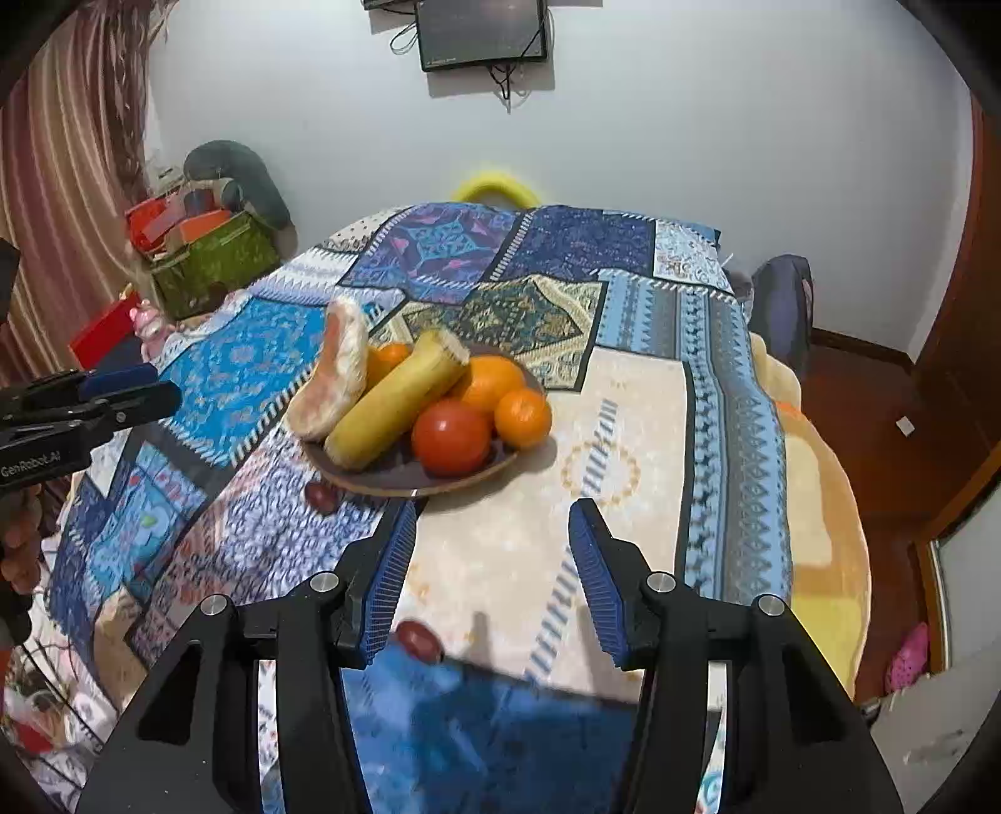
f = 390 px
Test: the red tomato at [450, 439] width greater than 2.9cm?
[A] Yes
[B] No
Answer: A
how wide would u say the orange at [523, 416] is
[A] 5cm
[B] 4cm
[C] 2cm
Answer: B
